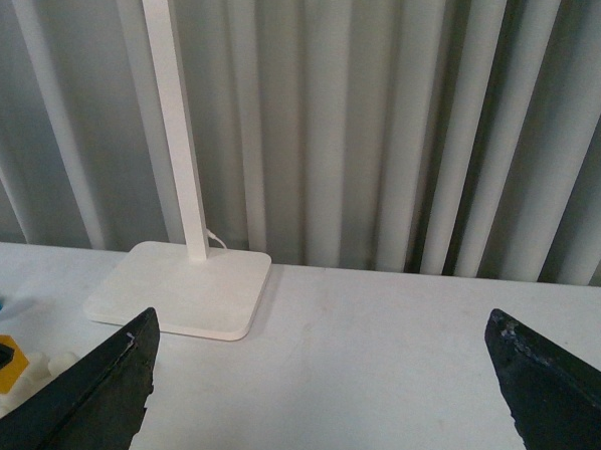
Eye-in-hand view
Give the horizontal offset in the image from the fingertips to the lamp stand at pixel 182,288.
left 139 millimeters
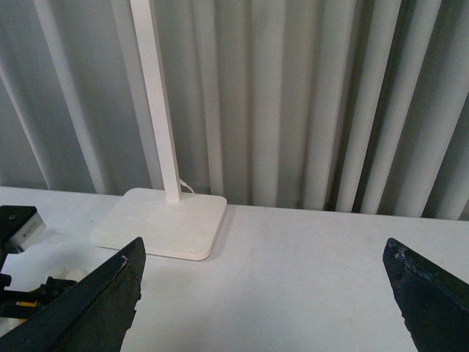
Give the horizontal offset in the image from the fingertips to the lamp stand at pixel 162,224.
left 138 millimeters
